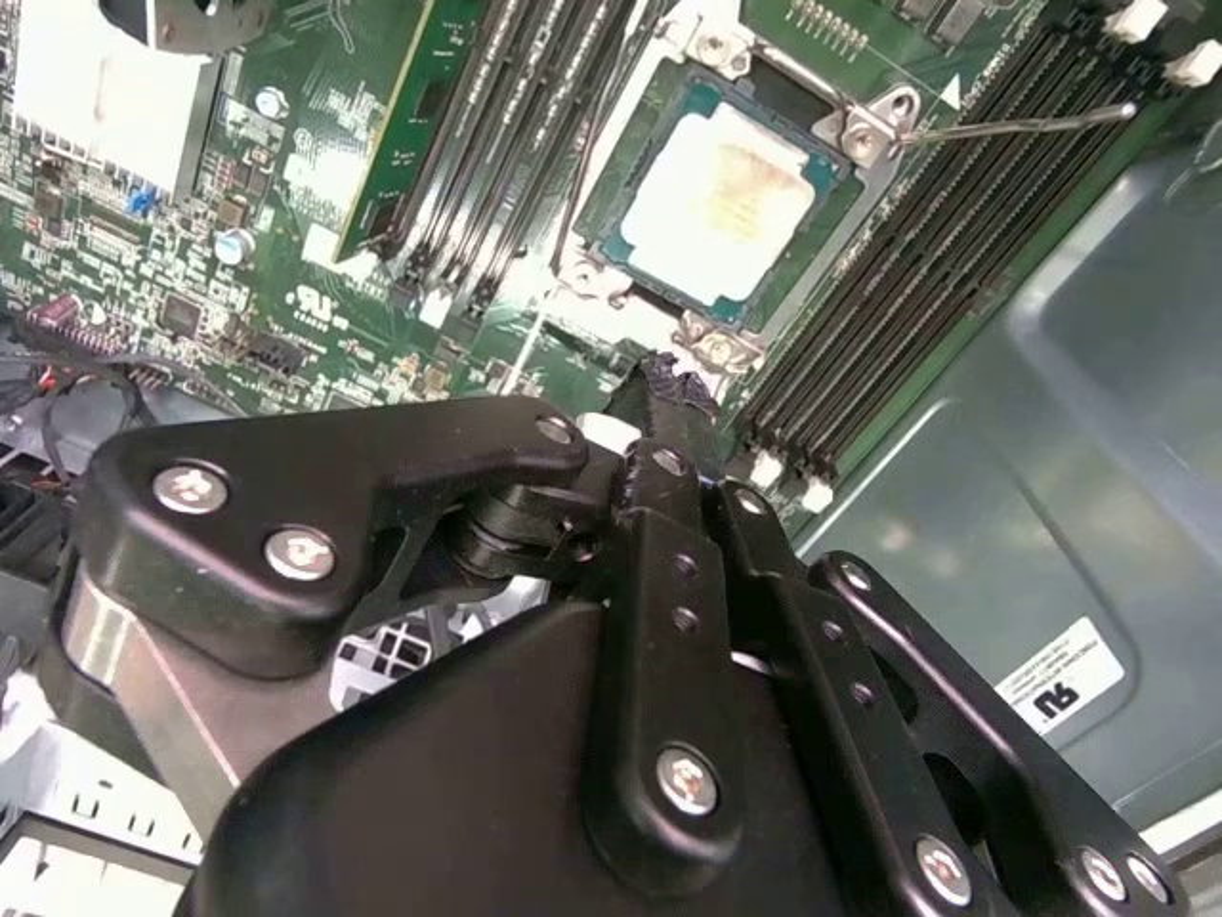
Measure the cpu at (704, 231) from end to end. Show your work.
Actual span ≈ 4.8 cm
Edge pixels: (673, 287), (762, 131)
Span in pixels = √((762 − 673)² + (287 − 131)²) = 180 px
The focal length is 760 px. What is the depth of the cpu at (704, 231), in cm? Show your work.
Distance = focal length × actual span ÷ span in pixels = 760 × 4.8 ÷ 180 = 20.3 cm
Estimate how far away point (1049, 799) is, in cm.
8.7
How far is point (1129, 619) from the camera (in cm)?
14.9
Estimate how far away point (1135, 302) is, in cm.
18.8
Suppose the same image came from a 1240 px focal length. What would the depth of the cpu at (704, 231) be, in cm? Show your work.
Distance = focal length × actual span ÷ span in pixels = 1240 × 4.8 ÷ 180 = 33.1 cm
